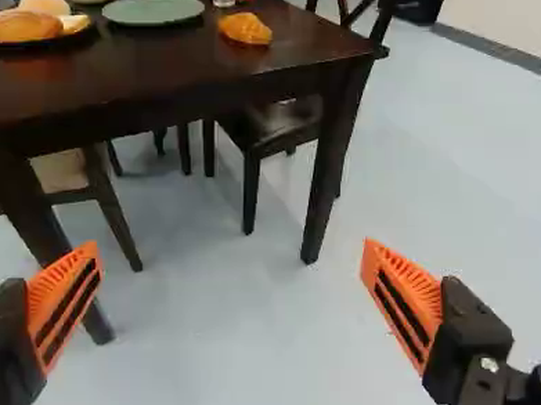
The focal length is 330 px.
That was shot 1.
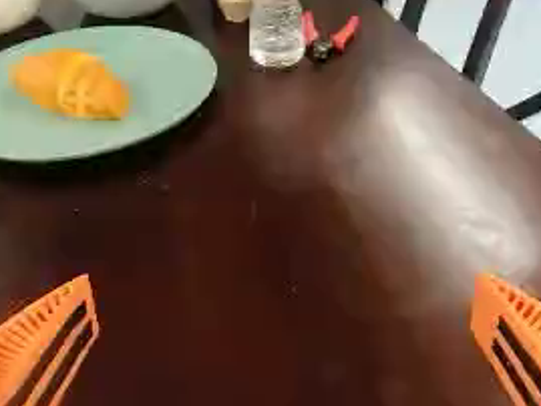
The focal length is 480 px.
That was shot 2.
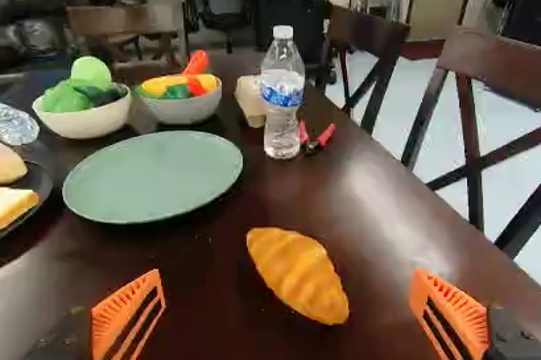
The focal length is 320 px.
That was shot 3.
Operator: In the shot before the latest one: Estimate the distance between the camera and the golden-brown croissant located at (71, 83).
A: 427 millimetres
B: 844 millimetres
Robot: A
